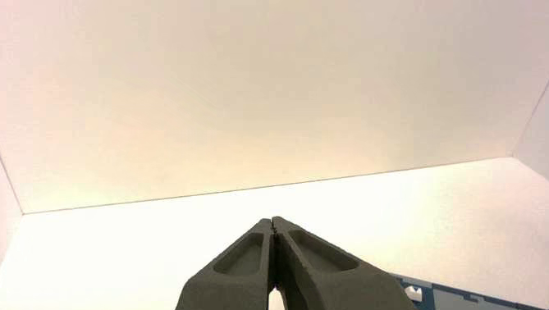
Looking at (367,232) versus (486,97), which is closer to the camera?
(367,232)

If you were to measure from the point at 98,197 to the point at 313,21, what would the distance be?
0.505 metres

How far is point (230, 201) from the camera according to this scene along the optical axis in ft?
2.334

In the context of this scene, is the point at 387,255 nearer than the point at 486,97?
Yes

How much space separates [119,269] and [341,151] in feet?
1.594

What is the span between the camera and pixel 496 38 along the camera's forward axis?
0.722 meters

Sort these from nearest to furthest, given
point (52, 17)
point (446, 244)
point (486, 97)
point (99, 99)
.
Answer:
point (52, 17)
point (99, 99)
point (446, 244)
point (486, 97)

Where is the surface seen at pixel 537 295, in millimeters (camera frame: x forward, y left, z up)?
(572, -411, -222)

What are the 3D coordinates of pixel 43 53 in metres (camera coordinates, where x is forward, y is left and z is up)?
(0.506, 0.341, 0.150)

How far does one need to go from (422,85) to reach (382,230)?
0.297m

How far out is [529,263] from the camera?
0.629 meters

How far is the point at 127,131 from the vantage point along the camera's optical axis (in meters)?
0.606

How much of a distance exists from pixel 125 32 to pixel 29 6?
128 mm

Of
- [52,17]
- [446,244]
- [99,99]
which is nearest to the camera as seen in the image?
[52,17]

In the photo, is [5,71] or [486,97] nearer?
[5,71]

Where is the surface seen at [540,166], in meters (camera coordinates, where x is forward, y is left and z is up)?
(0.858, -0.610, -0.027)

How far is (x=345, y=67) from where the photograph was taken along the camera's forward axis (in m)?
0.660

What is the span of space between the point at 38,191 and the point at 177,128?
285mm

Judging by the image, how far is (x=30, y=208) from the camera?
631 millimetres

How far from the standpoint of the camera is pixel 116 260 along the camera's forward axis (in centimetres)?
56.4

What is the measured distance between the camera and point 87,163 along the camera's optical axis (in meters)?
0.616

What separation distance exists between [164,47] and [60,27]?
0.148 meters

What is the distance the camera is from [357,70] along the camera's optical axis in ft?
2.199
